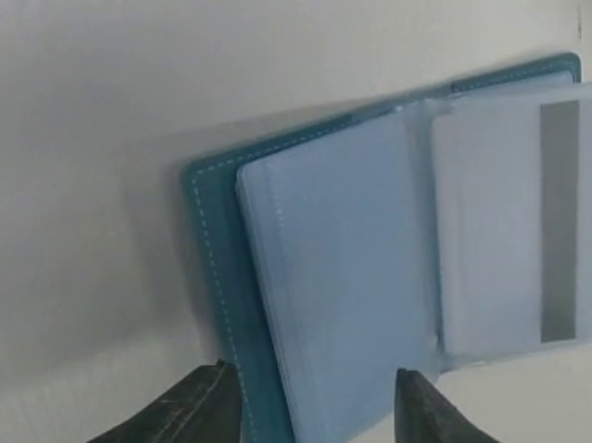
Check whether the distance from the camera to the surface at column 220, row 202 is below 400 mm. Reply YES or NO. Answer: YES
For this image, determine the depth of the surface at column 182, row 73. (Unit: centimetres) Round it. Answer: 19 cm
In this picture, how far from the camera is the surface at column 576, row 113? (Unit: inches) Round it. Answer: 9 in
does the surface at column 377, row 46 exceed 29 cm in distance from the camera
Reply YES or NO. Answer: NO
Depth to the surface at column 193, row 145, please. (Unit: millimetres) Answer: 196 mm
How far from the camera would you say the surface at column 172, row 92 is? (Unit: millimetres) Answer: 190 mm
